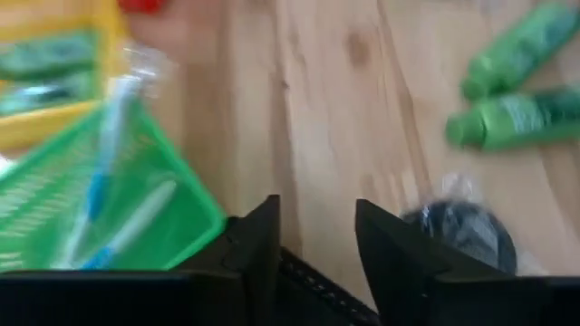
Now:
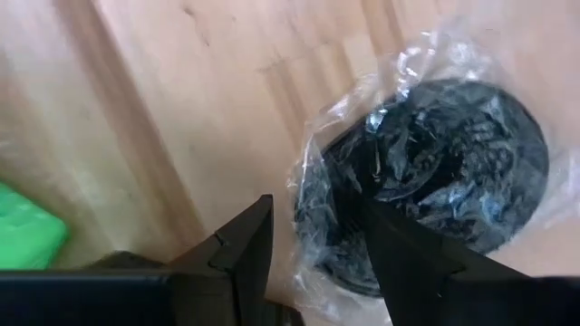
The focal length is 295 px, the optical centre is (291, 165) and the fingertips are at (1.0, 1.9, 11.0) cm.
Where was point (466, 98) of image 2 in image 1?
[462, 215]
